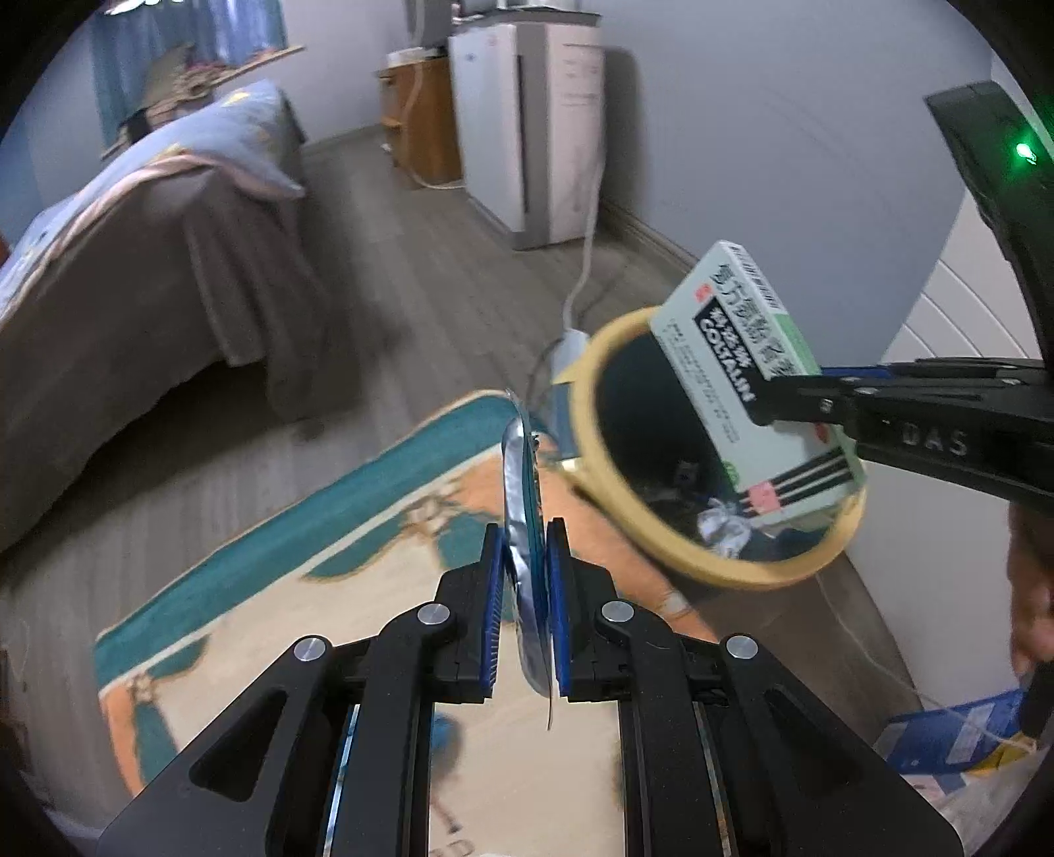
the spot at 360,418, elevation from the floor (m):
0.000
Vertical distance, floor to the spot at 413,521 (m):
0.241
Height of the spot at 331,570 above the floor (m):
0.238
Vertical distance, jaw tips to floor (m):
0.362
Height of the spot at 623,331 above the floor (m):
0.271
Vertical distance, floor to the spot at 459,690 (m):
0.414
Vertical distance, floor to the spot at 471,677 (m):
0.415
